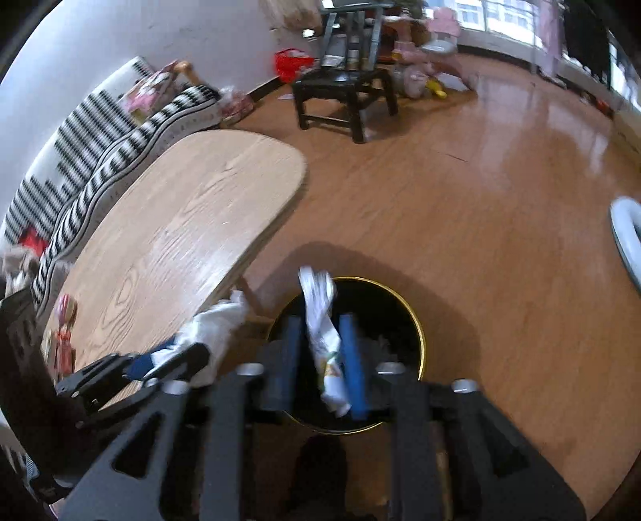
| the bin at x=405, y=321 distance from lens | 0.367 meters. |
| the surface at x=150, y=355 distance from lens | 0.137 meters. |
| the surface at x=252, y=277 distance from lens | 0.770 meters. |
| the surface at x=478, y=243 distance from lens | 0.617 meters. |
